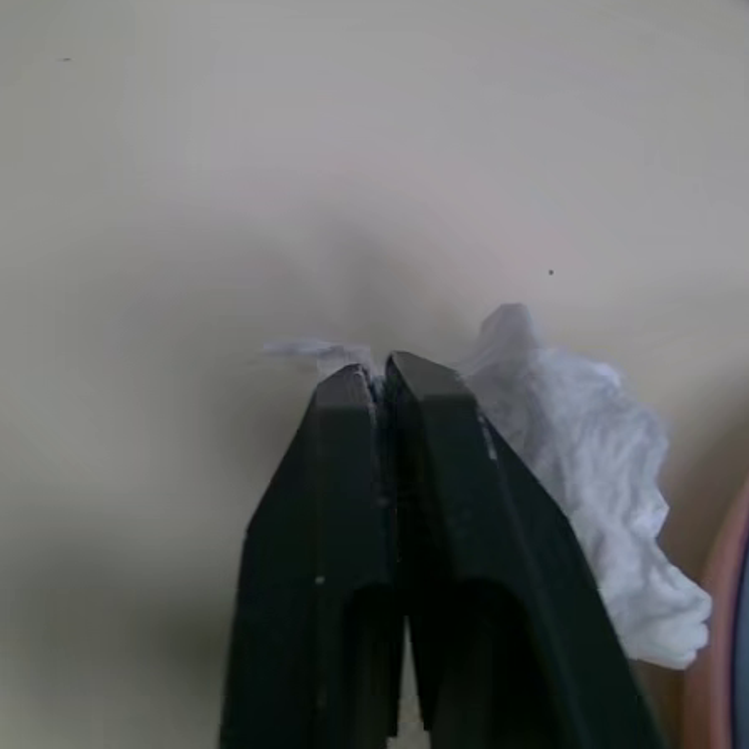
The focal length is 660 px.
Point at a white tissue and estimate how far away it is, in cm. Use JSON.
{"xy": [593, 444], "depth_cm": 9.5}
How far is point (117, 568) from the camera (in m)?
0.094
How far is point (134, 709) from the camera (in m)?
0.082
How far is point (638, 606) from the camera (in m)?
0.089
